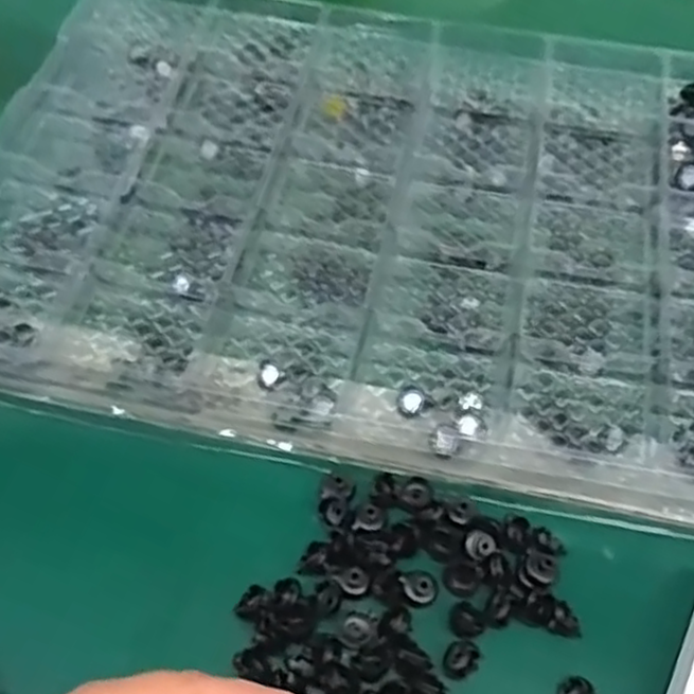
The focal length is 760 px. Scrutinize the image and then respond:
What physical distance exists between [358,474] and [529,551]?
8.4cm

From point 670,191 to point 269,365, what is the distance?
25.0 cm

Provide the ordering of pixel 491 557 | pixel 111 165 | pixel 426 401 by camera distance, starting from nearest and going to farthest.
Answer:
pixel 491 557
pixel 426 401
pixel 111 165

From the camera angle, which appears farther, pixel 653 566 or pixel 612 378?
pixel 612 378

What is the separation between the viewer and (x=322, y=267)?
41.1cm

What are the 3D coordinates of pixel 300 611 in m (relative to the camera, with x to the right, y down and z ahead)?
(-0.020, 0.112, 0.310)

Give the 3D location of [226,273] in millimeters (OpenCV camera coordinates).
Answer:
(-62, -35, 402)

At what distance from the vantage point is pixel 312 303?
391 mm

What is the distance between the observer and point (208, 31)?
0.527m

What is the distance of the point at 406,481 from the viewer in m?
0.344

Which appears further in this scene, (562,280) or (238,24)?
(238,24)

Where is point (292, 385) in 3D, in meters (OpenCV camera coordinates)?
(-0.026, 0.020, 0.365)

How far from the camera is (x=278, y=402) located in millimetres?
361

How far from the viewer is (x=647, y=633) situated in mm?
311

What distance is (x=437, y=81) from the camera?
1.663 ft

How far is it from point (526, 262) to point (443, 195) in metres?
0.070

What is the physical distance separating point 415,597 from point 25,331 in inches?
8.84

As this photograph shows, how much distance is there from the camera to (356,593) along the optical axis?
316 millimetres

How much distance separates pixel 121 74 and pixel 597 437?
37.6 centimetres

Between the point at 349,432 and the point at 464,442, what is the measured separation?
0.178ft

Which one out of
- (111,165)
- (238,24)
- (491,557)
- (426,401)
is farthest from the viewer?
(238,24)

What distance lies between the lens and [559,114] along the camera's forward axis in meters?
0.498

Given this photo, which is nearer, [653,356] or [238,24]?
[653,356]
